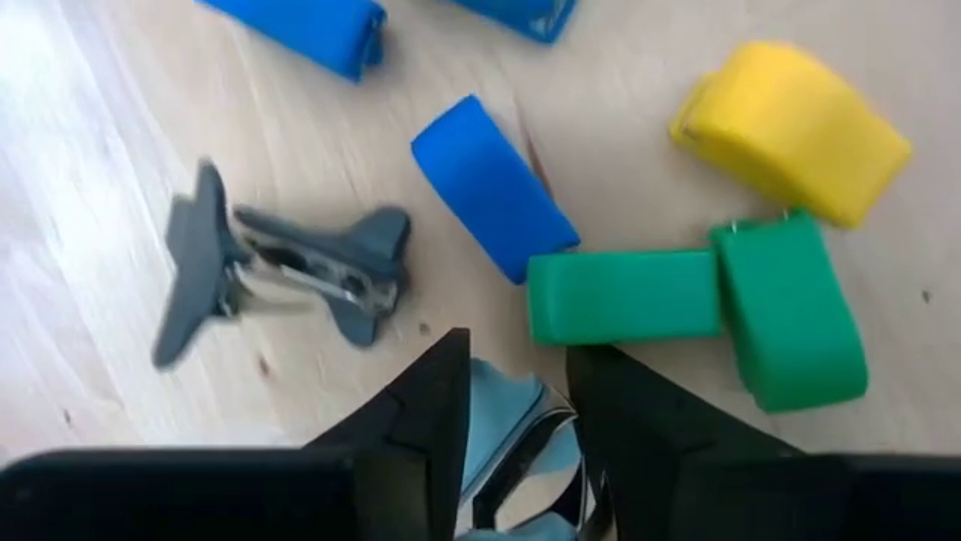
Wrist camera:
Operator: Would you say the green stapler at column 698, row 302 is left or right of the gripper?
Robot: right
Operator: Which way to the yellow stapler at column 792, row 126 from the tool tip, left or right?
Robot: right
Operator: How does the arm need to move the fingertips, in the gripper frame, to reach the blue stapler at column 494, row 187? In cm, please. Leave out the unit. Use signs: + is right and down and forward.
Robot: [-0.8, -3.7, 0.1]
